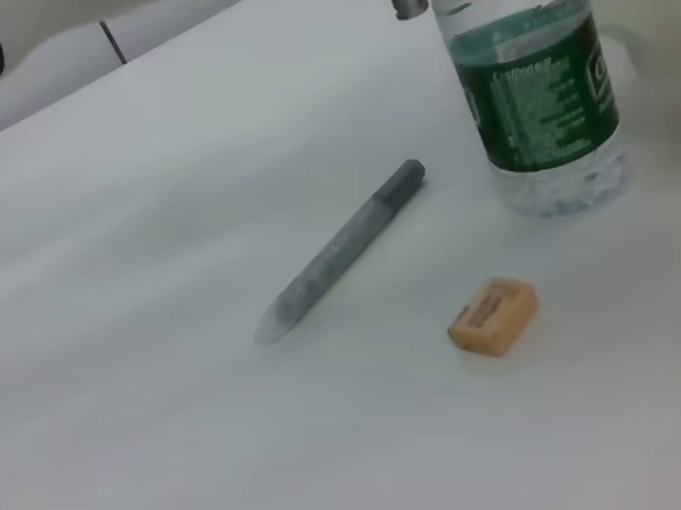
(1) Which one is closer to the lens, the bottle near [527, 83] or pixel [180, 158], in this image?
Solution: The bottle near [527, 83].
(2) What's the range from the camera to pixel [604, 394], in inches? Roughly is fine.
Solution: It's about 14 inches away.
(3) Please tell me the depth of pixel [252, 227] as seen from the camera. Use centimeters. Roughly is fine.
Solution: Maybe 55 centimeters.
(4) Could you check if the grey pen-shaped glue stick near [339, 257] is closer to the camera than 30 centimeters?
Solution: nope
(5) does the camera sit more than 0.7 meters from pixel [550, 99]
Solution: nope
